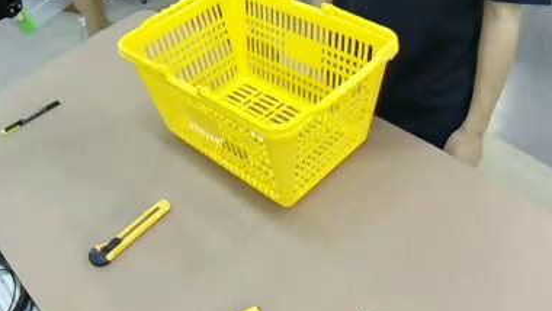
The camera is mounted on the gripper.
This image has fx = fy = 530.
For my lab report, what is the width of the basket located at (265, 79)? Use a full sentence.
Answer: The basket located at (265, 79) is roughly 36.9 centimeters across.
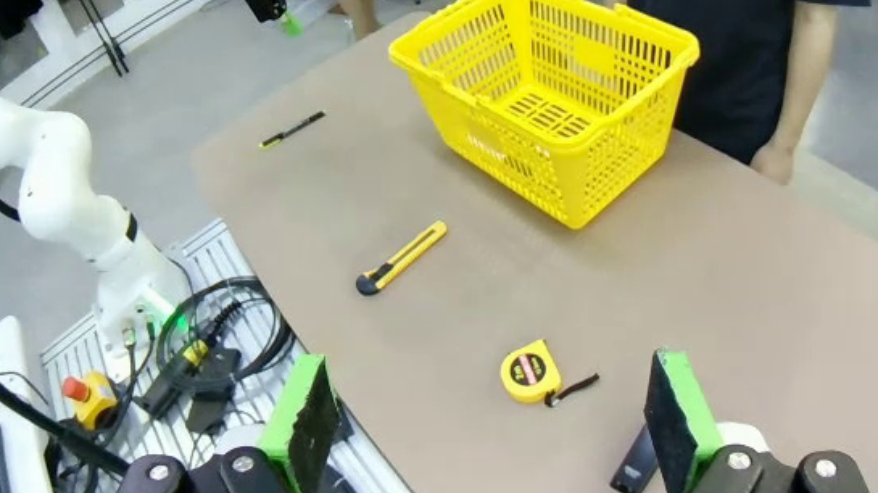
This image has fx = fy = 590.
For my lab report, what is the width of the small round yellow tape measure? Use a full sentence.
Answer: The small round yellow tape measure is roughly 6.0 centimeters across.
